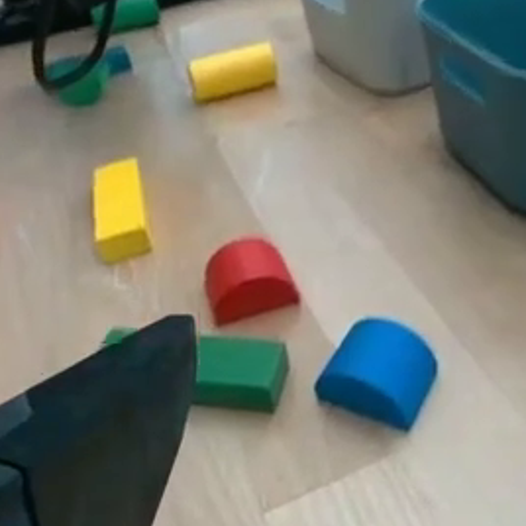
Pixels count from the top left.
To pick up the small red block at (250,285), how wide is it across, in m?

0.035

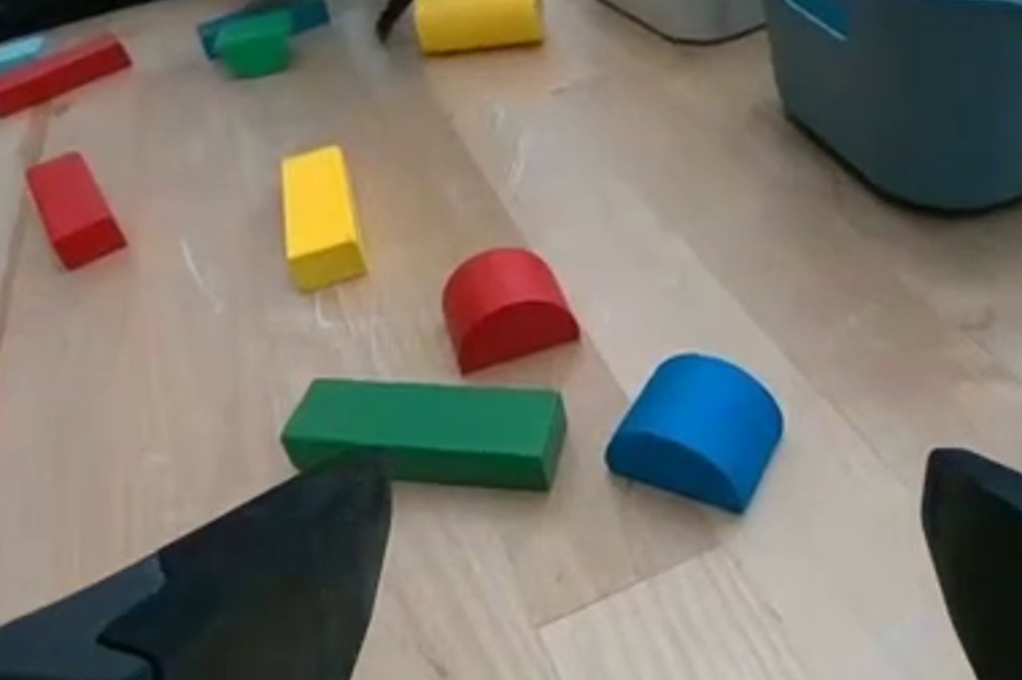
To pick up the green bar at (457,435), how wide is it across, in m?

0.026

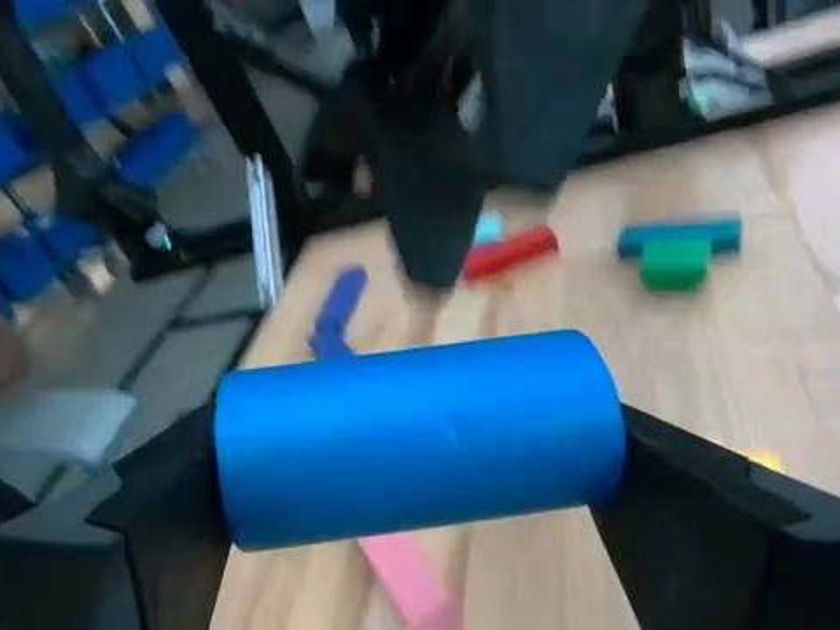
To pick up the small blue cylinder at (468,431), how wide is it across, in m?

0.027

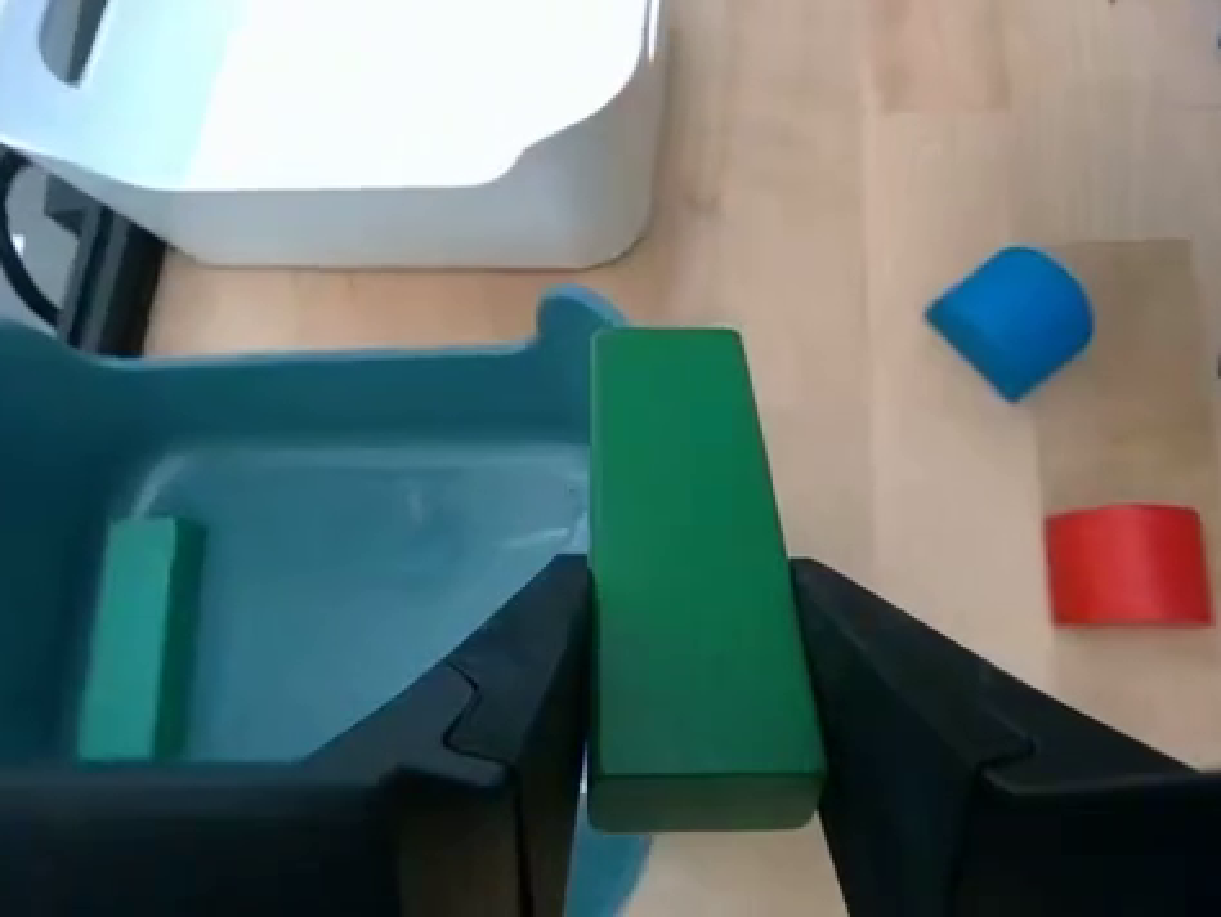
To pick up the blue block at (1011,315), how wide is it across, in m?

0.035

